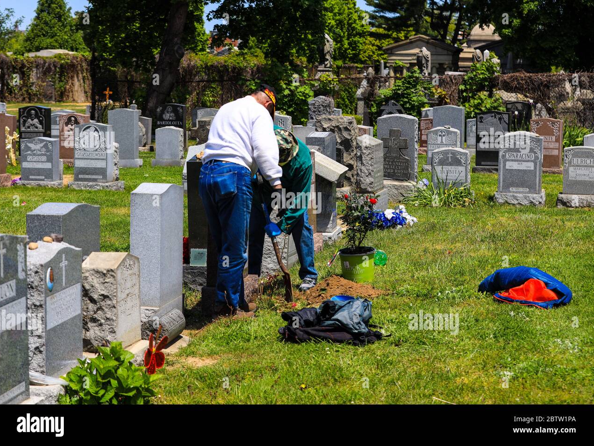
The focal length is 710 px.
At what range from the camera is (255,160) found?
20.7 feet

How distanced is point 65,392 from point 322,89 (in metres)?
25.2

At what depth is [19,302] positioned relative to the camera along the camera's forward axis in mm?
4252

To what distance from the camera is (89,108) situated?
2668cm

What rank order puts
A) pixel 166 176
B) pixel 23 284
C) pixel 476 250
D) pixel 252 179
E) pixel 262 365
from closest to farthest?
pixel 23 284 < pixel 262 365 < pixel 252 179 < pixel 476 250 < pixel 166 176

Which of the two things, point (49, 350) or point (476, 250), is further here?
point (476, 250)

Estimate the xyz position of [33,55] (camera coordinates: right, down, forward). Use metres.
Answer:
(-16.42, -10.43, 44.05)

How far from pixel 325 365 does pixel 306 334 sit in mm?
597

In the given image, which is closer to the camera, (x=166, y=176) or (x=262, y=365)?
(x=262, y=365)

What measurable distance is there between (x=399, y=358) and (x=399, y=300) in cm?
154

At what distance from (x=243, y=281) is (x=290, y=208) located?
2.95 ft

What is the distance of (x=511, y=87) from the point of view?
27.8m

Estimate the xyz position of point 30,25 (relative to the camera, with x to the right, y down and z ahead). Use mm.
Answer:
(-21496, -15886, 56948)

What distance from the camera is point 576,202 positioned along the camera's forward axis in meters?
12.5

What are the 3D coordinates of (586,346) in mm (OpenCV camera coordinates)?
(2280, 973, 5569)

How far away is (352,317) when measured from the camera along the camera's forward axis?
19.3 ft

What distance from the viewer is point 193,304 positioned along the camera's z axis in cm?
730

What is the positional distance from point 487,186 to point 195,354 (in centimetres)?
1039

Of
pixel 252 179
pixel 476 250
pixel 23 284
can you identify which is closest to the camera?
pixel 23 284

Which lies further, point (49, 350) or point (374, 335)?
point (374, 335)

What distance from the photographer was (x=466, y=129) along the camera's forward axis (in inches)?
982

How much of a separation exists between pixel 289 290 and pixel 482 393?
2.69 meters

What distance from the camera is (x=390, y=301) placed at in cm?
691
